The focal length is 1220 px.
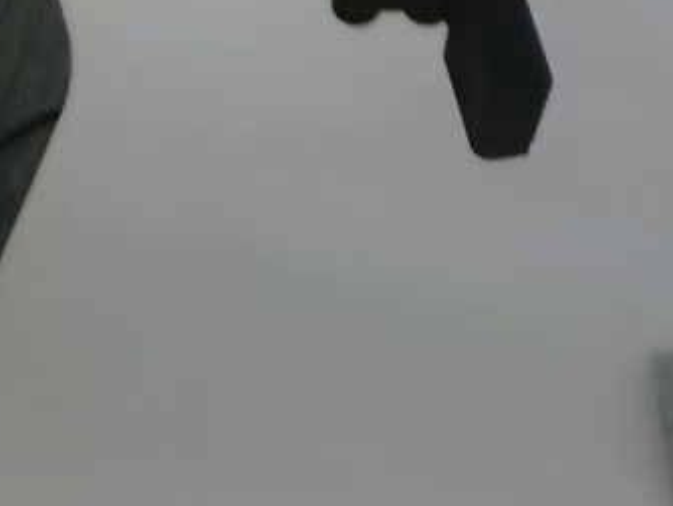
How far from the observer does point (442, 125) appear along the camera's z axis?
32.1 centimetres

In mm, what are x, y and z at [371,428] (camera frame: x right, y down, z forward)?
(8, 42, 287)

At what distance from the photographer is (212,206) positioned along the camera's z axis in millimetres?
315

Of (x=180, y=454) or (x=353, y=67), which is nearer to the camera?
(x=180, y=454)

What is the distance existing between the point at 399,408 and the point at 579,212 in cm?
6.9

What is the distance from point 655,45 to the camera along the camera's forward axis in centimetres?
32.9

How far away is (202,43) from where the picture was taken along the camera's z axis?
1.104 feet

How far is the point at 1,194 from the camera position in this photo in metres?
1.16

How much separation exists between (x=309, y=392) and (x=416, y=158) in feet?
0.23

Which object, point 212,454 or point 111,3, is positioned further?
point 111,3

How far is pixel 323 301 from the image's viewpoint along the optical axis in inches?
11.87

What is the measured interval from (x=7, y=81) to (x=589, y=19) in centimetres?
96.3

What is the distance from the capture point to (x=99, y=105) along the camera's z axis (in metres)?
0.33

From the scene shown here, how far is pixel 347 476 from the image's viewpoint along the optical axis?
282 mm

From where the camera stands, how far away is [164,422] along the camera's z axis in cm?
29.0

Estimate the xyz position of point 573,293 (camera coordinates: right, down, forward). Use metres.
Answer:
(0.058, 0.010, 0.299)

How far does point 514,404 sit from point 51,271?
120 millimetres

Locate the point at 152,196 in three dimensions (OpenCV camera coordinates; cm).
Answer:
(-4.7, -1.4, 31.7)

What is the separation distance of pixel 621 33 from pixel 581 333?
0.09 m

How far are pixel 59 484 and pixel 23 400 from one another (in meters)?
0.02

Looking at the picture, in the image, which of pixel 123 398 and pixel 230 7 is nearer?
pixel 123 398
